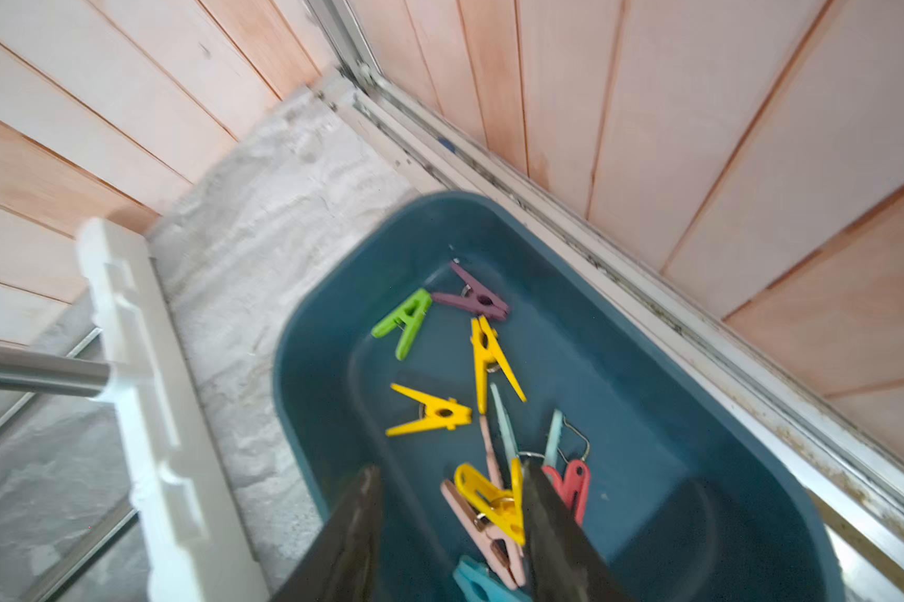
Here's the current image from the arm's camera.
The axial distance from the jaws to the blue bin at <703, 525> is 4.6 cm.
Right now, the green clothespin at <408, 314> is 16.6 cm from the gripper tips.
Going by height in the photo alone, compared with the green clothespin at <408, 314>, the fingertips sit lower.
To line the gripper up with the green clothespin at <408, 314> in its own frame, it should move 3.4 cm to the left and 4.3 cm down.
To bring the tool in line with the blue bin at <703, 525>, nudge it right.
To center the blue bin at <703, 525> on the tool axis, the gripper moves 12.6 cm to the right and 9.1 cm down.
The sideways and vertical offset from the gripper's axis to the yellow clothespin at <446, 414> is 0.5 cm to the left and 8.2 cm down.
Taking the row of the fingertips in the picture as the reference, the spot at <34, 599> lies below it.
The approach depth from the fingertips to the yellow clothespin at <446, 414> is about 10.4 cm.
